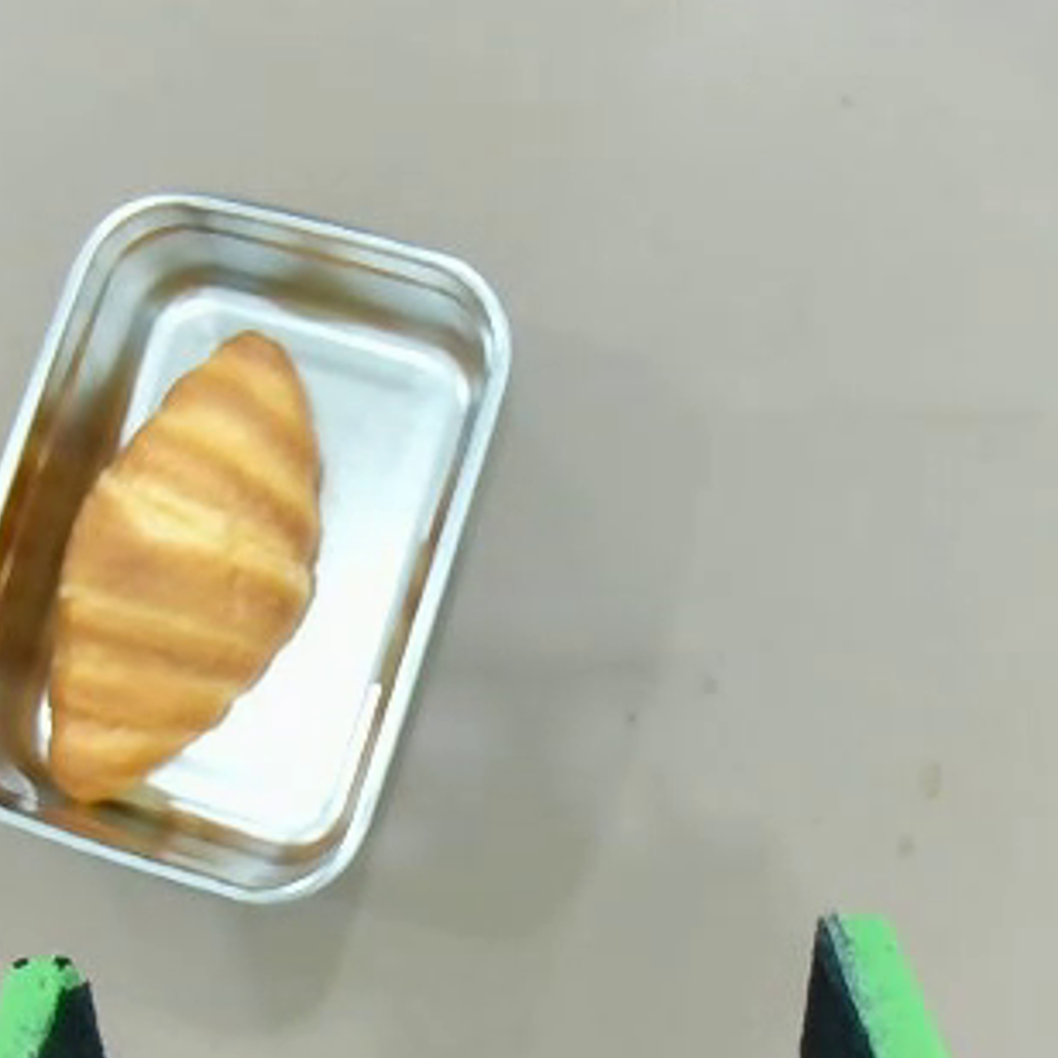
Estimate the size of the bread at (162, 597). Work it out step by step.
True size ≈ 12.0 cm
Edge pixels: (52, 732), (311, 416)
Apparent size = √((311 − 52)² + (732 − 416)²) = 409 px
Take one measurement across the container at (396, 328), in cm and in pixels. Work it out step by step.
True size ≈ 19.0 cm
Edge pixels: (118, 862), (317, 222)
Apparent size = √((317 − 118)² + (862 − 222)²) = 670 px
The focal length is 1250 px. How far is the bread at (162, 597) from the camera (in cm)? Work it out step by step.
Depth = focal length × true size ÷ apparent size = 1250 × 12.0 ÷ 409 = 36.7 cm
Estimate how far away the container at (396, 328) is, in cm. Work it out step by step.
Depth = focal length × true size ÷ apparent size = 1250 × 19.0 ÷ 670 = 35.4 cm
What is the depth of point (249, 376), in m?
0.356
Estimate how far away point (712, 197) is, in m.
0.385
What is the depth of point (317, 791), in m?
0.380
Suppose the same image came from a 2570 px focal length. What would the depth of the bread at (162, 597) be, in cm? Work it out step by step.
Depth = focal length × true size ÷ apparent size = 2570 × 12.0 ÷ 409 = 75.4 cm
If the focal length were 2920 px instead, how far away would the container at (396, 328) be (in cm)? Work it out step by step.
Depth = focal length × true size ÷ apparent size = 2920 × 19.0 ÷ 670 = 82.8 cm
